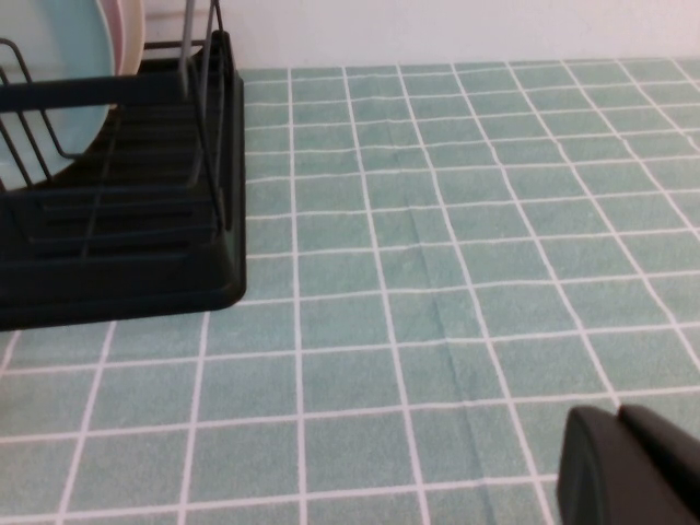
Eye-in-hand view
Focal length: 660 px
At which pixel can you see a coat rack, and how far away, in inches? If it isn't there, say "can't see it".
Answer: can't see it
Determine the distance from point (348,339) to point (249,368). [inches] Leave out the unit.
Answer: 2.2
I'm trying to tell which is farther from the camera, point (546,162) or the rack at (131,252). If it isn't there, say "can't see it".
Answer: point (546,162)
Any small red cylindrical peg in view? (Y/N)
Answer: N
